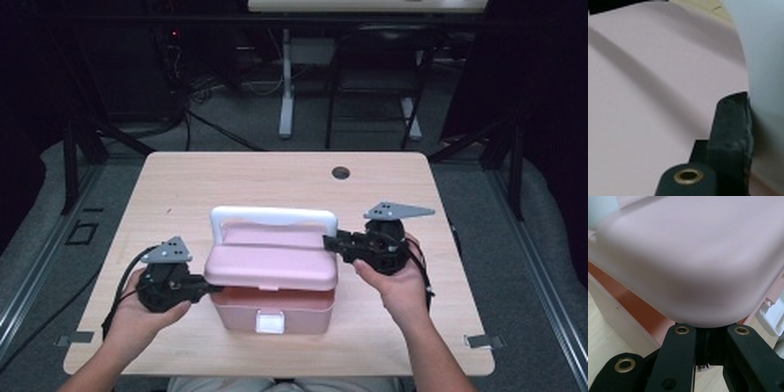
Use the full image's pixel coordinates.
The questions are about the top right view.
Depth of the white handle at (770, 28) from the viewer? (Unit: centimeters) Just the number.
7.5
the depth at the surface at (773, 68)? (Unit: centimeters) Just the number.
8.0
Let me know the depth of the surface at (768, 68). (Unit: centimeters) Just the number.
8.1
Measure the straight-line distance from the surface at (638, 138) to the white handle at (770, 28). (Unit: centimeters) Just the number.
6.6
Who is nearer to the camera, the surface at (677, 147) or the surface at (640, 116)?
surface at (677, 147)
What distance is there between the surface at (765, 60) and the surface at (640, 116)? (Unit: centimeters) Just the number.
7.0
